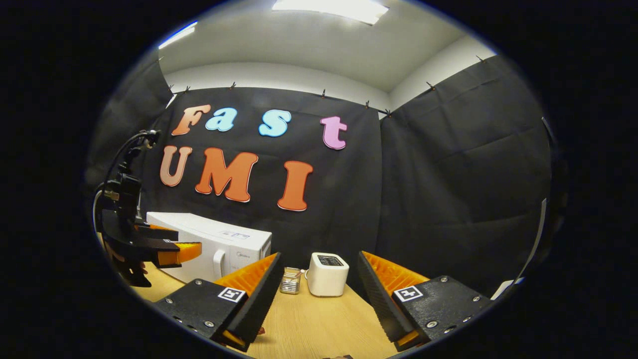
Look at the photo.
Along the camera's viewing axis, point <269, 161> is 81.0 cm out.
Looking at point <425, 251> and point <222, 174>, the camera sits closer to point <425, 251>.
Measured in 3D, the distance from point <425, 251> to point <300, 175> is 77.2 cm.
Point <252, 83> and point <207, 90> differ in depth, and the closer of them is point <207, 90>.
The Euclidean distance from point <222, 174> to point <207, 90> measures 88.6 cm.
